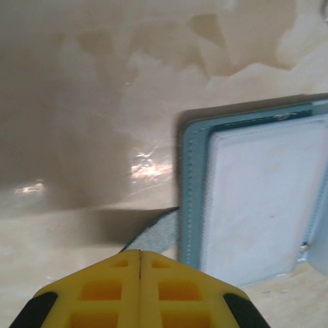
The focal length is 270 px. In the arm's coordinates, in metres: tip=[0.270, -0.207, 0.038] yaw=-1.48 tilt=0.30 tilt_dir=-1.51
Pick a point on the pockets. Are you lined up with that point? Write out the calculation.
Pockets: at (259, 198)
Where the gripper would land: (122, 220)
Error right in the picture ≈ 0.059 m
Error up in the picture ≈ 0.007 m
Picture right, in the arm's axes = (cos(yaw), sin(yaw)) = (cos(-1.48), sin(-1.48)) = (0.091, -0.996)
Picture up, in the arm's axes = (-sin(yaw), cos(yaw)) = (0.996, 0.091)
Move = error right × picture right + error up × picture up = 0.059 × (0.091, -0.996) + 0.007 × (0.996, 0.091) = (0.012, -0.058) m
New position = tip + move = (0.270, -0.207) + (0.012, -0.058) = (0.282, -0.265) m
Distance to move = √(0.012² + (-0.058)²) = 0.059 m
Lined up (within 0.02 m)? 0.059 ≥ 0.02, so no
